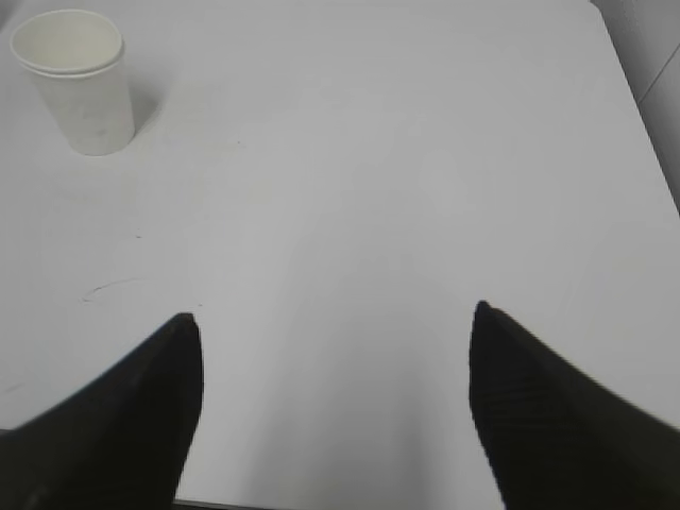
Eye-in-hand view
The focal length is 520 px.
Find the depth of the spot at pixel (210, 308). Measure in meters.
0.354 meters
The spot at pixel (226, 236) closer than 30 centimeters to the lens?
No
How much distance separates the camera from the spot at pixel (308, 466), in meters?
0.302 meters
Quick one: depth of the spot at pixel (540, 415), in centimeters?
8.6 centimeters
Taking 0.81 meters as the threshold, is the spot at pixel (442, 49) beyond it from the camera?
No
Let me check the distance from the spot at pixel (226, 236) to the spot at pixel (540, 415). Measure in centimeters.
32.8 centimeters
